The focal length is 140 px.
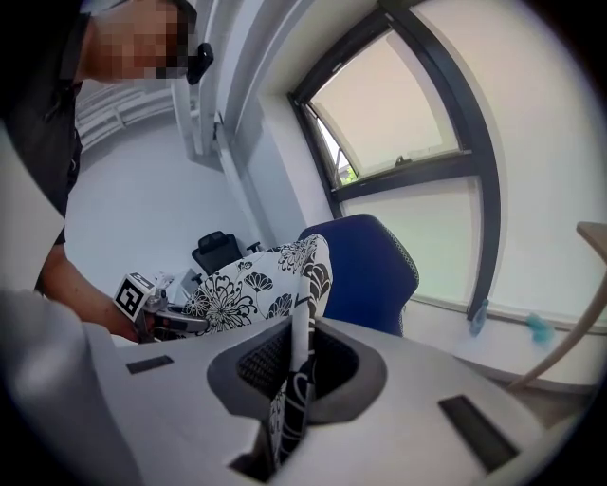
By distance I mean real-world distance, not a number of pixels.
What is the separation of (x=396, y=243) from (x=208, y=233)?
1.75 meters

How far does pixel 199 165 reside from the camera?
1.35 metres

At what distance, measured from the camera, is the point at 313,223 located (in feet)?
3.14

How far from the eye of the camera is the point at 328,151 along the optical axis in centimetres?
96.3

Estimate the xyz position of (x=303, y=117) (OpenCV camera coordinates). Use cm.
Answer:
(-0.7, -91.1, 84.7)

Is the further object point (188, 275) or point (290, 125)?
point (188, 275)

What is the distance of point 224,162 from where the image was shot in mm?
1193

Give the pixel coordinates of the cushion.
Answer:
[284, 286]

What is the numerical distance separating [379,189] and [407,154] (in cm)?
35.9

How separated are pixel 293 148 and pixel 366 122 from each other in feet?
1.73

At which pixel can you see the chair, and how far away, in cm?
[365, 271], 40.2 cm

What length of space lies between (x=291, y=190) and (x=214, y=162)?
4.261ft

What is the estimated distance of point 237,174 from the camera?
1.23 metres

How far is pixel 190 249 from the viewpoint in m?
1.35

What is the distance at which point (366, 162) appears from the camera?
3.151 feet

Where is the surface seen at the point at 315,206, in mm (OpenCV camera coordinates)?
(78, -246, 963)

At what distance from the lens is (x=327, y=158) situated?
3.095ft

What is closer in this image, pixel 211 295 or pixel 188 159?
pixel 211 295

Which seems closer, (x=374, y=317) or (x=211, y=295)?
(x=211, y=295)
